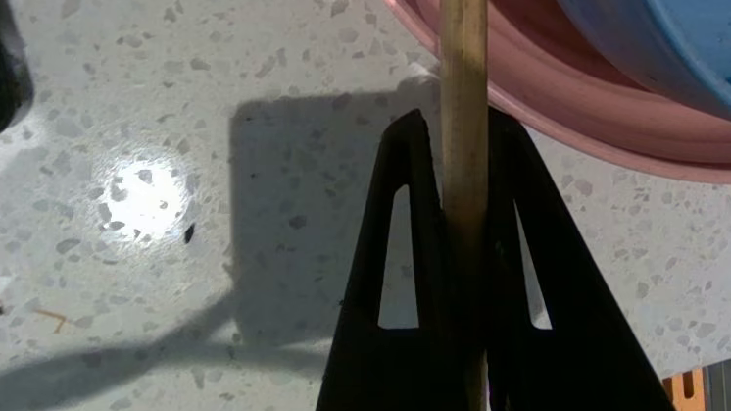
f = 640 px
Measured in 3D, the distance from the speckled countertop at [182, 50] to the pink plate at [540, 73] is 7.8 cm.
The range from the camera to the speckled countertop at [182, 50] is 13.6 cm.
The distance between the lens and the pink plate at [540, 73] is 13.9 cm.
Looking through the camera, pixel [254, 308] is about 15.2 cm away.
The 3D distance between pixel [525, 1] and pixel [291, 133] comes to 5.9 cm.
